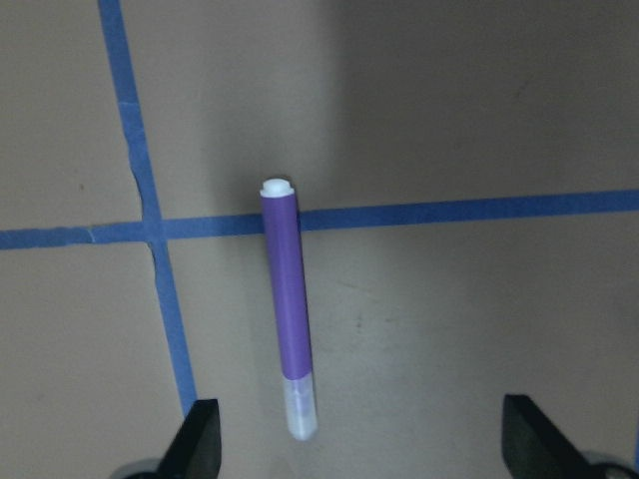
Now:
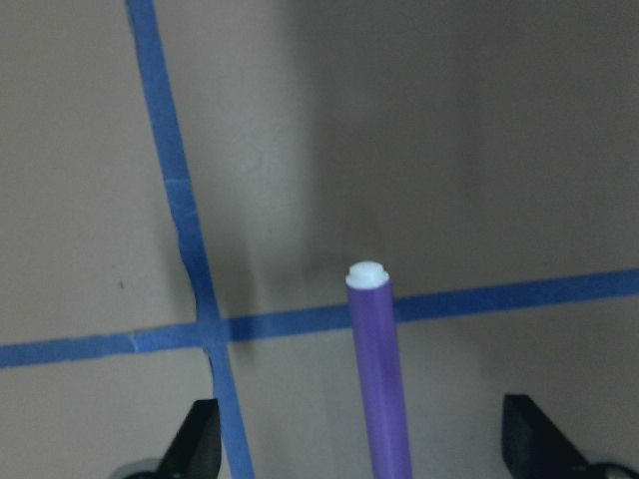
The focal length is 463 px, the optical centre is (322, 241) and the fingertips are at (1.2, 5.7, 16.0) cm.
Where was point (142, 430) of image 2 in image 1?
[97, 307]
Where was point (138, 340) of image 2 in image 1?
[95, 233]
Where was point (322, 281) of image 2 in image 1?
[244, 194]
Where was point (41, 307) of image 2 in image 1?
[16, 202]
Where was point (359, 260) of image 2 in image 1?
[272, 178]
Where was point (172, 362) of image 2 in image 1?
[122, 253]
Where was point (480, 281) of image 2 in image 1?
[368, 202]
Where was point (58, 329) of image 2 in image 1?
[29, 221]
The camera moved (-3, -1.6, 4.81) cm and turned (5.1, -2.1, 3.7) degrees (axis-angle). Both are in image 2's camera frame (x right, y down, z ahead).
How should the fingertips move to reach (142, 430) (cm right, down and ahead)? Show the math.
Same point in image 1: (97, 307)
Lens distortion: small
With the camera's turn undone = (97, 307) rotated by (-5.1, 2.1, -3.7) degrees = (120, 362)
Shift in y = 362 − 430 = -68 px
Pixels from centre = 362 − 241 = 121 px
Depth = (focal length × move down − pixels from centre × move ahead) / shift = (463 × (-1.6) − 121 × 4.81) / (-68) = (-740.8 − 582.01) / (-68) = -1322.81 / (-68) = 19.5 cm
Right of the camera = (x − centre x) × depth / focal length = (142 − 322) × 19.5 / 463 = -7.6 cm
Down from the camera = (y − centre y) × depth / focal length = (430 − 241) × 19.5 / 463 = 8.0 cm
From the fingertips = (right, down, depth) − fingertips = (-7.6, 8.0, 19.5) − (1.2, 5.7, 16.0) = (-8.8, 2.3, 3.5) cm
Is that point where the fingertips would close? no
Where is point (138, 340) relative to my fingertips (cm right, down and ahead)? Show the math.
Same point in image 1: (95, 233)
Lens distortion: small
With the camera's turn undone = (95, 233) rotated by (-5.1, 2.1, -3.7) degrees = (116, 288)
Shift in y = 288 − 340 = -52 px
Pixels from centre = 288 − 241 = 47 px
Depth = (focal length × move down − pixels from centre × move ahead) / shift = (463 × (-1.6) − 47 × 4.81) / (-52) = (-740.8 − 226.07) / (-52) = -966.87 / (-52) = 18.6 cm
Right of the camera = (x − centre x) × depth / focal length = (138 − 322) × 18.6 / 463 = -7.4 cm
Down from the camera = (y − centre y) × depth / focal length = (340 − 241) × 18.6 / 463 = 4.0 cm
From the fingertips = (right, down, depth) − fingertips = (-7.4, 4.0, 18.6) − (1.2, 5.7, 16.0) = (-8.6, -1.7, 2.6) cm
Is that point where the fingertips would close? no
